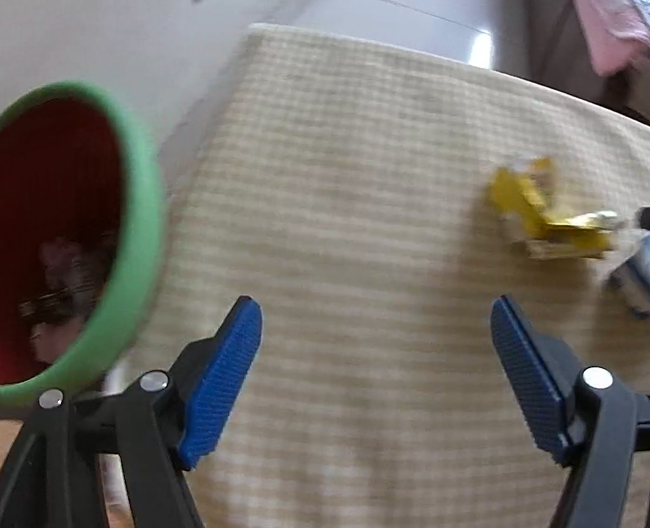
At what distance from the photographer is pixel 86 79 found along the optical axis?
42.4 cm

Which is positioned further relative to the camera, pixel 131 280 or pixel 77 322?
pixel 77 322

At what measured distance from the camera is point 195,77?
69.4 cm

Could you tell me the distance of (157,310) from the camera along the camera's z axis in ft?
0.74

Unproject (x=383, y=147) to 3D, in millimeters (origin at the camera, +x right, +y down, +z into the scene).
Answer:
(43, -87, 280)

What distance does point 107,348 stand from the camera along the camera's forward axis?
0.20 metres

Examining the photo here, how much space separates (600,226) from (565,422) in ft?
0.67

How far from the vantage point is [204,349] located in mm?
93

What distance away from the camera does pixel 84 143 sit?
28.2 cm

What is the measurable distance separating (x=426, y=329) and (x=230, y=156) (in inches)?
7.02

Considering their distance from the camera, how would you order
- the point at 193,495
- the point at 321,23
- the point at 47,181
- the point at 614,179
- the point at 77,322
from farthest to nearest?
the point at 321,23 > the point at 77,322 > the point at 47,181 > the point at 614,179 > the point at 193,495

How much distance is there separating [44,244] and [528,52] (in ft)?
4.16

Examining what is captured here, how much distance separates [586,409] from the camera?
64 millimetres

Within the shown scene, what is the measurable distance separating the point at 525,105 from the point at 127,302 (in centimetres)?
35.9

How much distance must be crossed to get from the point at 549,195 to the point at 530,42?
3.444ft

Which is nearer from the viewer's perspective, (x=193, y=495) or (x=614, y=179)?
(x=193, y=495)

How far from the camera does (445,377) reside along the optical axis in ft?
0.72

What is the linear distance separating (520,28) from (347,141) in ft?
4.12

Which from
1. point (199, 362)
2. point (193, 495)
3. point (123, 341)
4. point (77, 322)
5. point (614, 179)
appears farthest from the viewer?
point (77, 322)

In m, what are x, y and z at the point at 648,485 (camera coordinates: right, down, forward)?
(0.229, 0.186, 0.184)

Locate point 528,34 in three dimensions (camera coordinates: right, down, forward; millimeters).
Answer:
(643, -725, 969)

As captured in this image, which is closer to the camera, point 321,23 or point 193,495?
point 193,495

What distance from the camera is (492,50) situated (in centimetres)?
99.9
